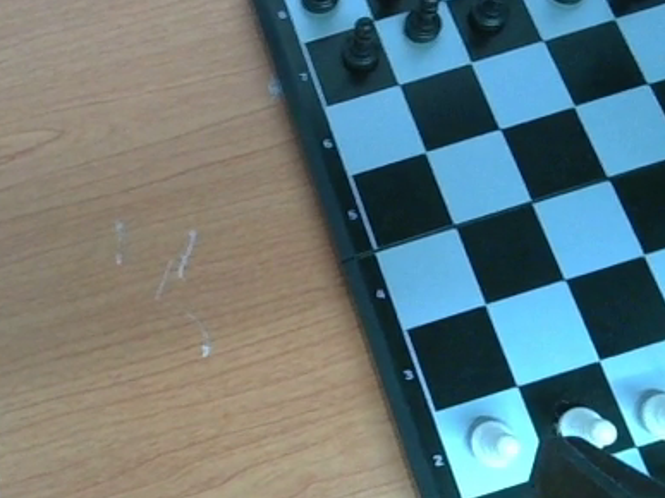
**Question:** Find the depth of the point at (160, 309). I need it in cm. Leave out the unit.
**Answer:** 27.3

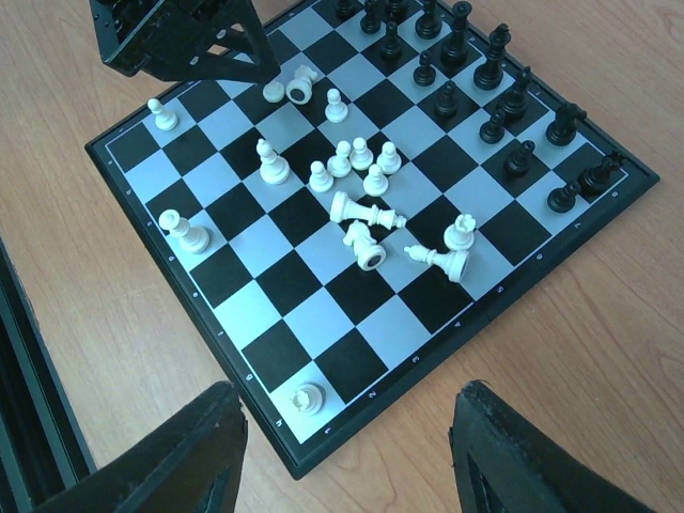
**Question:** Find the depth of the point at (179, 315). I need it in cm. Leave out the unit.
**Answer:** 28.0

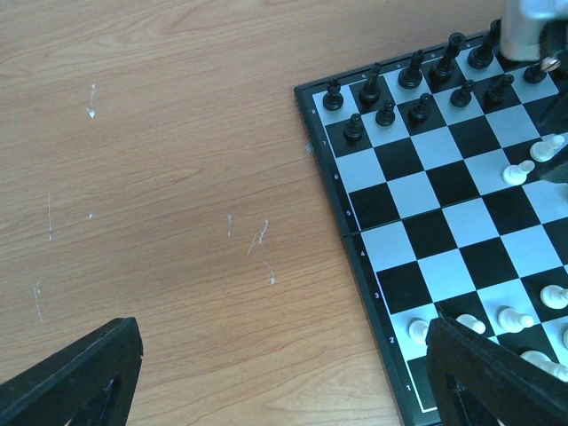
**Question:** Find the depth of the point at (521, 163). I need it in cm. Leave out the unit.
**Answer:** 26.0

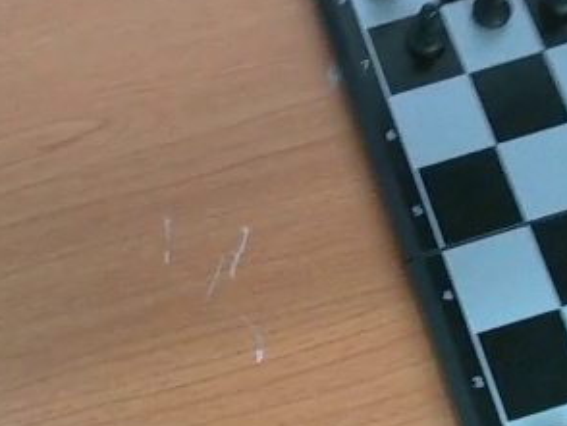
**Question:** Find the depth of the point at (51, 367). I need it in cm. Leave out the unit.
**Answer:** 29.3

